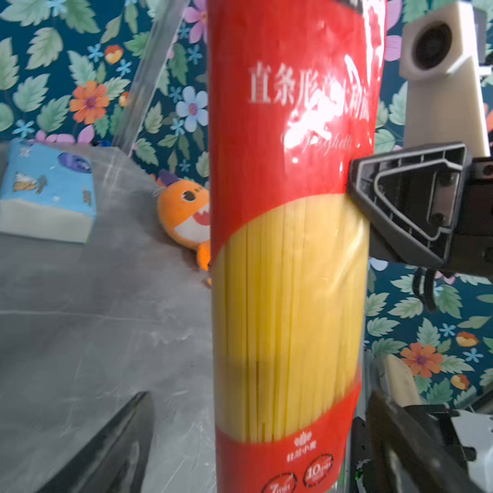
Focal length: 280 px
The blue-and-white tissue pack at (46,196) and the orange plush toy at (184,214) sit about 18.8cm from each other.
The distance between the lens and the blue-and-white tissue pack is 34.1cm.
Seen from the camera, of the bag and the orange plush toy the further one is the orange plush toy.
